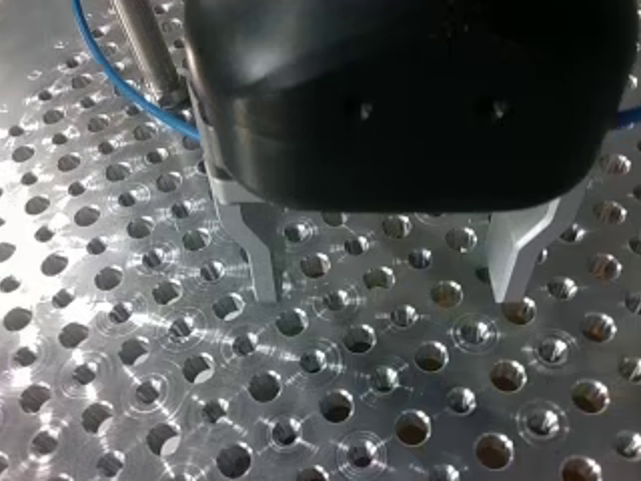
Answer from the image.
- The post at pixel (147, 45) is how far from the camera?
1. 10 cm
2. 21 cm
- 2
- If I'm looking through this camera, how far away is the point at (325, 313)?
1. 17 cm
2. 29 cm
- 1
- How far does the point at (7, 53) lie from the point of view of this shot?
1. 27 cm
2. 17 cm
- 1
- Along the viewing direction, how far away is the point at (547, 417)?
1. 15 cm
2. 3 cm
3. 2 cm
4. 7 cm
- 1
